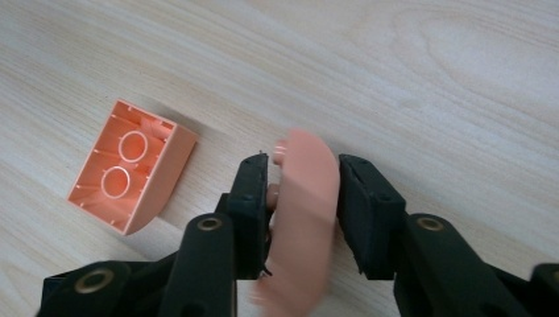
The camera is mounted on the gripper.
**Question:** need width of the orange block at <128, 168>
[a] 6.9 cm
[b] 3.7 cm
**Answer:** b

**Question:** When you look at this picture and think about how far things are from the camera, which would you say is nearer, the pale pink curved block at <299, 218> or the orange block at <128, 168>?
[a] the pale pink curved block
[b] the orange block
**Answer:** a

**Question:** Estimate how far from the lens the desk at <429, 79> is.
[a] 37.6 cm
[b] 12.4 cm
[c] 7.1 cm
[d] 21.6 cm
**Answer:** b

